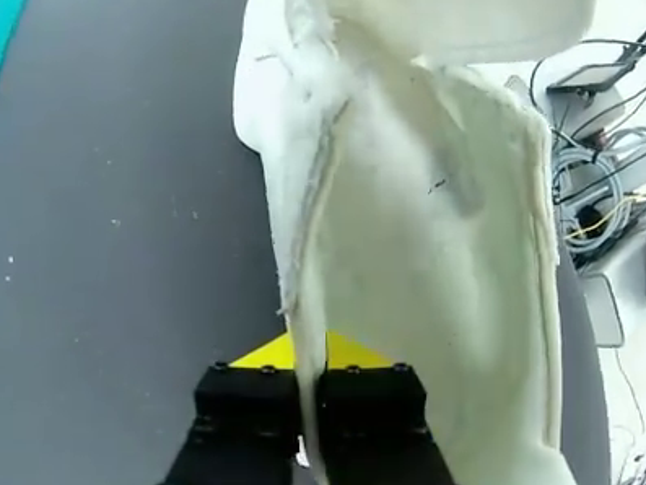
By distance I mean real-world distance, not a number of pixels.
[INFO] the spot at pixel x=186, y=236 / the spot at pixel x=30, y=215 distance: 13 cm
[INFO] lens-to-spot at pixel x=119, y=350 distance: 16 cm
[INFO] range to the spot at pixel x=555, y=189: 82 cm
